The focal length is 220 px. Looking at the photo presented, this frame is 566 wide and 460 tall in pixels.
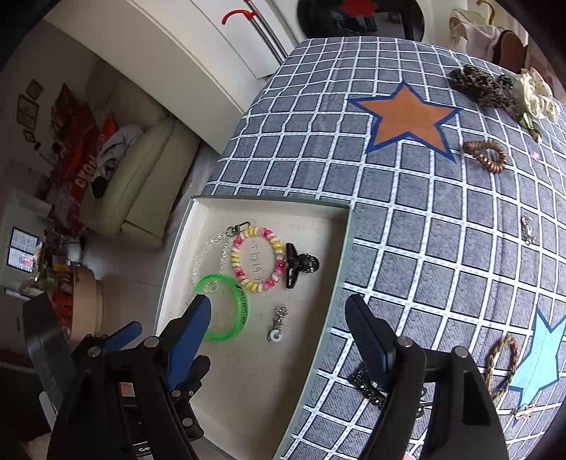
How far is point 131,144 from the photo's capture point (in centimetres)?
78.0

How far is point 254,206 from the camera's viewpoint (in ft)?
0.796

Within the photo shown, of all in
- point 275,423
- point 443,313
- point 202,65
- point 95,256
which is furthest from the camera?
point 95,256

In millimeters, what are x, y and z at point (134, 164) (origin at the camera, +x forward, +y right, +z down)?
(746, -613, -333)

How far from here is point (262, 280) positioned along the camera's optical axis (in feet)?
0.744

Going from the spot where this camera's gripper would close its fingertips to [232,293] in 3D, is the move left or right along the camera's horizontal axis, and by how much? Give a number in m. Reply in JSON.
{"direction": "left", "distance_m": 0.051}

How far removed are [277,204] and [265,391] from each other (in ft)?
0.650

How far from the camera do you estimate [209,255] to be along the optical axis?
0.273 meters

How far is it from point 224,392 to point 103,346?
0.483ft

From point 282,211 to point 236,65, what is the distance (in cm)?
86.2

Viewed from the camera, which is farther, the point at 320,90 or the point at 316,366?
the point at 320,90

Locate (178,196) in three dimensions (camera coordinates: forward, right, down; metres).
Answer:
(1.221, -0.608, -0.279)

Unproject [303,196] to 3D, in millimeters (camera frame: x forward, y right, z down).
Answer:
(237, 29, -50)

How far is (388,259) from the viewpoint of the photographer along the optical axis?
7.07 inches

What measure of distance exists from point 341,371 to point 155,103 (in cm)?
120.0

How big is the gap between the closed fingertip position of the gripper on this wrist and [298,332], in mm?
84

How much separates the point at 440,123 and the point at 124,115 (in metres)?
1.356

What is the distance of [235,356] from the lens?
0.215 metres

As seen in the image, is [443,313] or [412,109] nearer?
[443,313]

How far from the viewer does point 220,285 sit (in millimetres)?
249

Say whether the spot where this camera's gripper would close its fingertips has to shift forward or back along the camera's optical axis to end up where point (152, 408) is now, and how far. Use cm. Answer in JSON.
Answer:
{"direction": "back", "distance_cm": 8.7}

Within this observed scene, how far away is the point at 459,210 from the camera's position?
0.155 meters

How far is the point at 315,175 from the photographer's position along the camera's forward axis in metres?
0.238

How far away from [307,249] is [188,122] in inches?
34.32

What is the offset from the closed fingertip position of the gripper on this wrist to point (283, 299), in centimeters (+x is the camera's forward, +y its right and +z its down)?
(8.0, 0.6, 2.1)

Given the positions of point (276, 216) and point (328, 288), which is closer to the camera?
point (328, 288)

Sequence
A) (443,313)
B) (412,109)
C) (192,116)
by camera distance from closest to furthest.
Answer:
1. (443,313)
2. (412,109)
3. (192,116)
